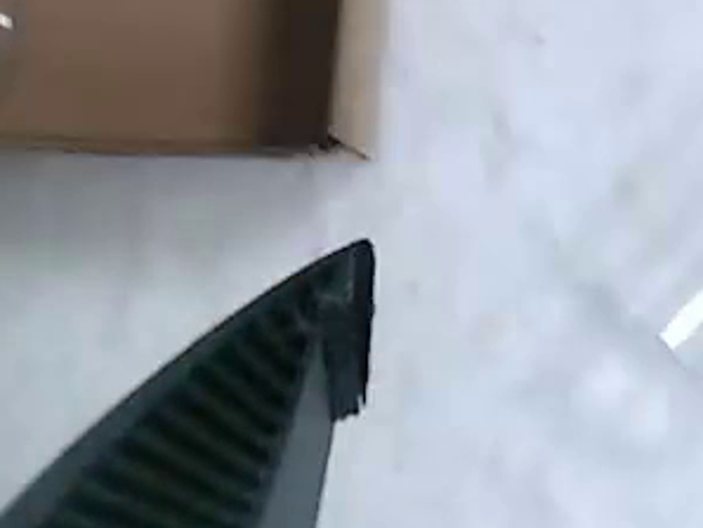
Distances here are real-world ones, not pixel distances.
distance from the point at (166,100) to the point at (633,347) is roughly 5 inches
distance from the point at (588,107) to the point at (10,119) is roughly 5 inches
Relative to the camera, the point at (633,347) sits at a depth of 10 inches.
